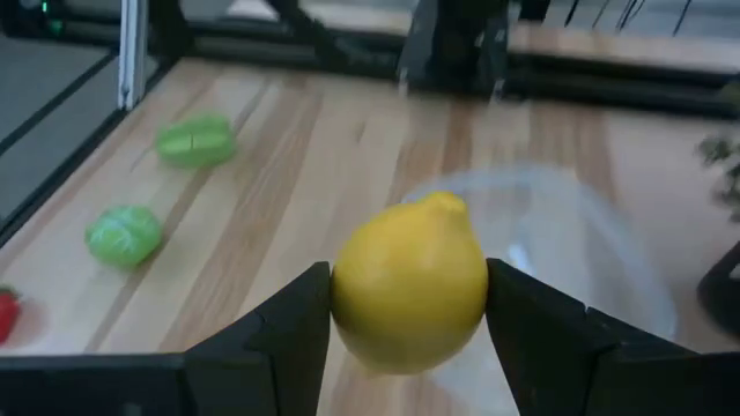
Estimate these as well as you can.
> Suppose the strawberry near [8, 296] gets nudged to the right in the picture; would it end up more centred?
Yes.
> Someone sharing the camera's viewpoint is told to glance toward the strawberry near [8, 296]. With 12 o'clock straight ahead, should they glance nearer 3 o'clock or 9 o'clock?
9 o'clock.
